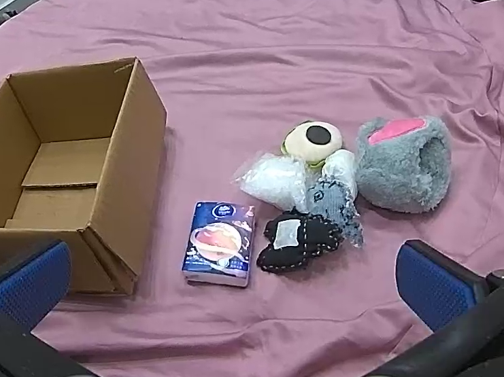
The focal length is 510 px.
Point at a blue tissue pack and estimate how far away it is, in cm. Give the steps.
Position in the image: (218, 247)
Endpoints: (188, 240), (250, 246)
Span in the image = √((250 − 188)² + (246 − 240)²) = 62 px
Real span ≈ 4.9 cm
Depth = focal length × real span ÷ span in the image = 510 × 4.9 ÷ 62 = 40.3 cm
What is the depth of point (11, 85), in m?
0.482
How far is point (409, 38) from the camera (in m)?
0.578
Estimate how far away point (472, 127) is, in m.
0.462
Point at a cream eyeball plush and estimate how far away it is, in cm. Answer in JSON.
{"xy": [313, 140], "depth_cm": 45.3}
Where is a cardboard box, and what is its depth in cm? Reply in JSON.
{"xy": [64, 155], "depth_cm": 50.8}
